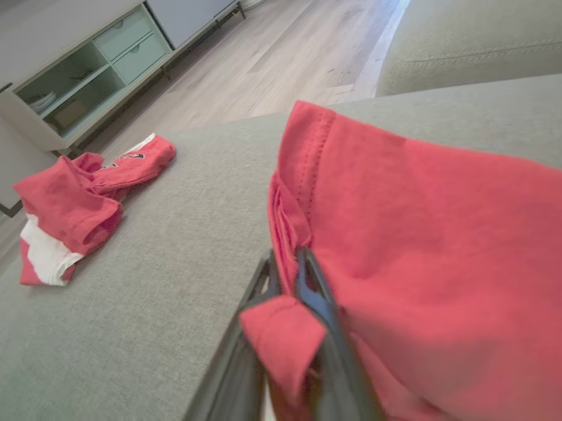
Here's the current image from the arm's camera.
Find the distance between the surface at [5, 49] and the surface at [150, 41]. Roughly is fine.
80 centimeters.
What is the true 3D distance from the surface at [103, 394] to the surface at [150, 23]? Roughly is fine.
237 centimeters.
Order the surface at [150, 23] and the surface at [5, 49] by distance to the camera: which is closest?
The surface at [5, 49].
Tell me the distance between the surface at [417, 32] and the surface at [309, 40]. Roughly is fine.
141 centimeters.
Which is the more faraway one, the surface at [103, 394] or the surface at [150, 41]?
The surface at [150, 41].
